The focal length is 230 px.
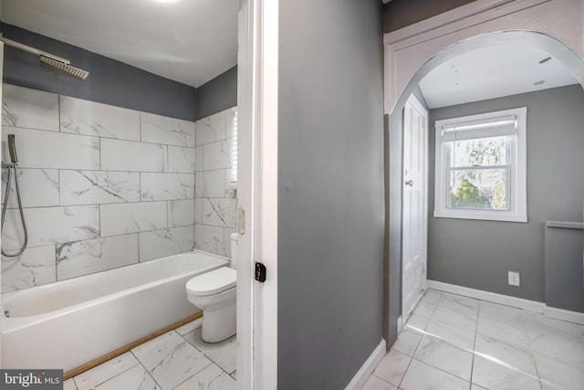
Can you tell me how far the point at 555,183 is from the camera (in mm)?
2281

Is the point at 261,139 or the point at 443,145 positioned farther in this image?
the point at 443,145

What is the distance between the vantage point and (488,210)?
2.63 metres

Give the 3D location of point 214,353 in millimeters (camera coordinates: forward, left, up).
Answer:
(1780, 587, -1209)

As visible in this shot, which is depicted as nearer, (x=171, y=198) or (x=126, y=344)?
(x=126, y=344)

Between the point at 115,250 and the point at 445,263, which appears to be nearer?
the point at 115,250

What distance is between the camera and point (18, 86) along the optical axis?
184 centimetres

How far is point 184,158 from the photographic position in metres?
2.88

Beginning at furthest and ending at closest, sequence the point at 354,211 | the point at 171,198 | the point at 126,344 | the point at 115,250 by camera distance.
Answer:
the point at 171,198
the point at 115,250
the point at 126,344
the point at 354,211

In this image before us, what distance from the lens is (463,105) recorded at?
2734 millimetres

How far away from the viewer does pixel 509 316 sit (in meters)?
2.27

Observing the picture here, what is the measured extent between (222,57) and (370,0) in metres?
1.49

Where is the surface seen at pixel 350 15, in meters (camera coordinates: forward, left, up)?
(1.29, -0.32, 0.98)

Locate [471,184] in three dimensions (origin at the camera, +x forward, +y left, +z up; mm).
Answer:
(2752, -2111, 129)

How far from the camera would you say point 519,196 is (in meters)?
2.44

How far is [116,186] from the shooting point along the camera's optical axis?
236 cm

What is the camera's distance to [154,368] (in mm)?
1628

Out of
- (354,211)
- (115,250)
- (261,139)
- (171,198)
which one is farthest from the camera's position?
(171,198)

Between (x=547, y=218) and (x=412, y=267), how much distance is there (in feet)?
4.58

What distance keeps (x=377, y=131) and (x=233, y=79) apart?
5.62ft

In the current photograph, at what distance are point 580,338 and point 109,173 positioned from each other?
4421 millimetres

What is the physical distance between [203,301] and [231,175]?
1268 mm

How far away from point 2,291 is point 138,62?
7.43 feet
